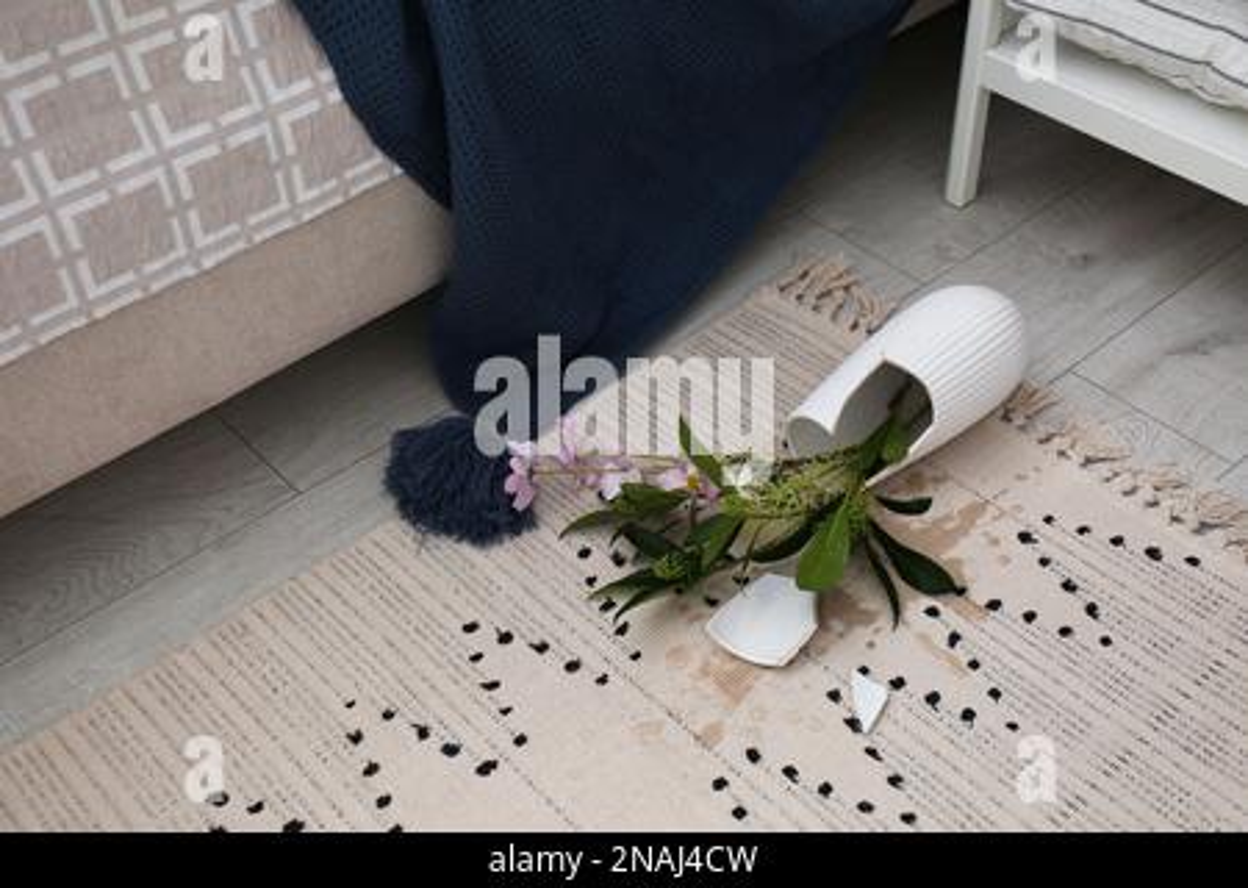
Prompt: How far from the camera would you say the bouquet of flowers at (739, 514) is?
Response: ~179 cm

Prompt: I'd like the real length of the bouquet of flowers at (739, 514), please.
Response: ~37 cm

Prompt: What is the true 3D distance from the green leaf at (916, 567) to the bouquet of flowers at (739, 514)?
Response: ~15 cm

